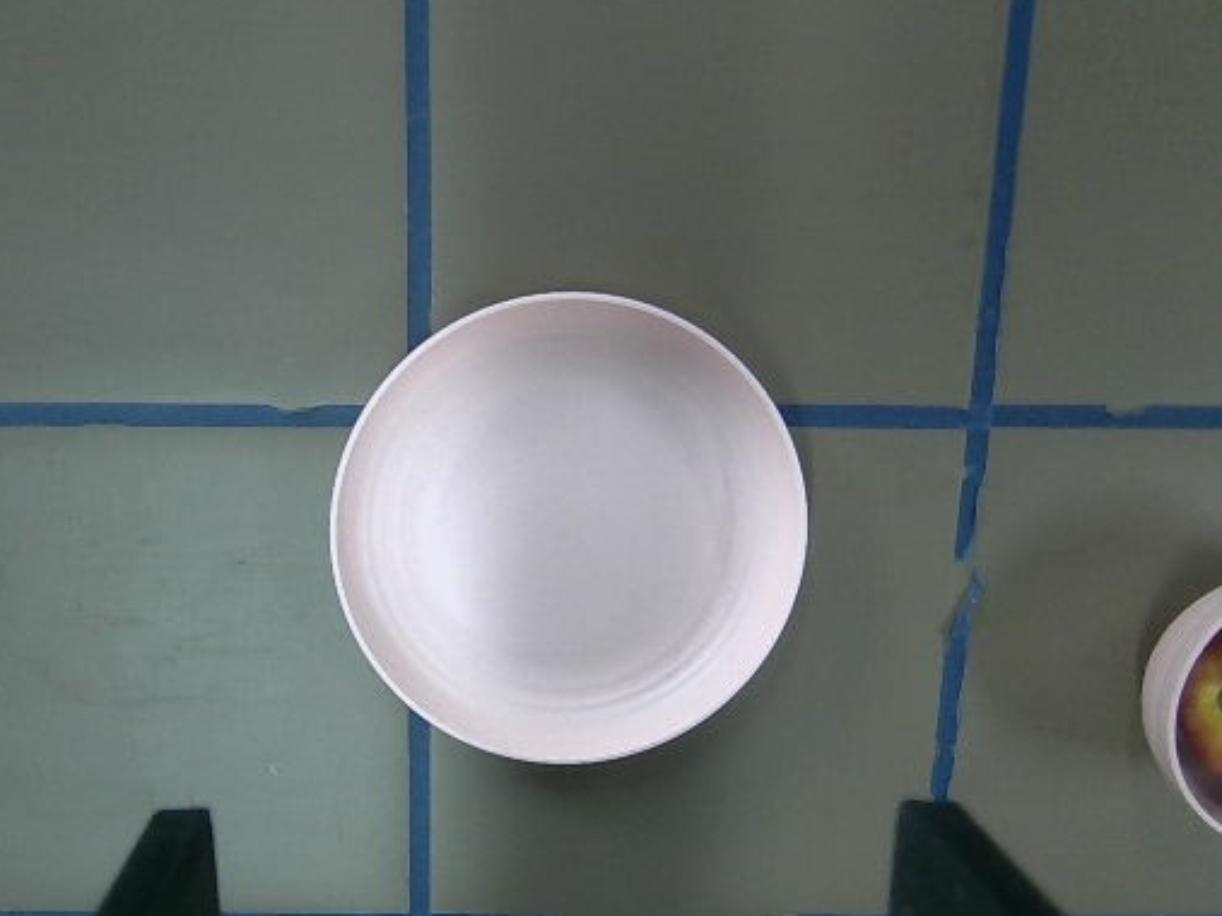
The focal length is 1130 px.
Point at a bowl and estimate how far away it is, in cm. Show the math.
Pixel: (572, 521)
Edge pixels: (331, 527), (806, 527)
Size in the image = 806 - 331 = 475 px
Actual size: about 19.6 cm
Distance = focal length * actual size / size in the image = 1130 * 19.6 / 475 = 46.6 cm
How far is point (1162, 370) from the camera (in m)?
0.476
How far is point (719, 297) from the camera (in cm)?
47.1
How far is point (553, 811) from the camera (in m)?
0.518
